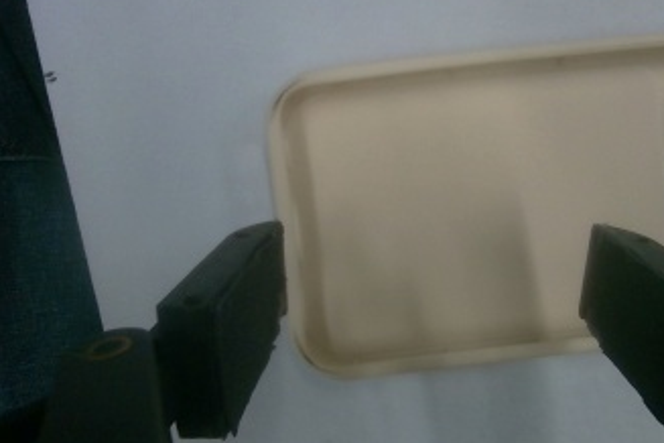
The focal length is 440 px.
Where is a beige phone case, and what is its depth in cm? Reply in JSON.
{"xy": [472, 196], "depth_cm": 12.8}
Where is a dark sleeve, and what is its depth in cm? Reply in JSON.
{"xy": [3, 177], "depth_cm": 17.2}
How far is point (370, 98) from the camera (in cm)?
12.5
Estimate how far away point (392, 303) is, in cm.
12.8
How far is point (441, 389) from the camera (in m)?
0.130
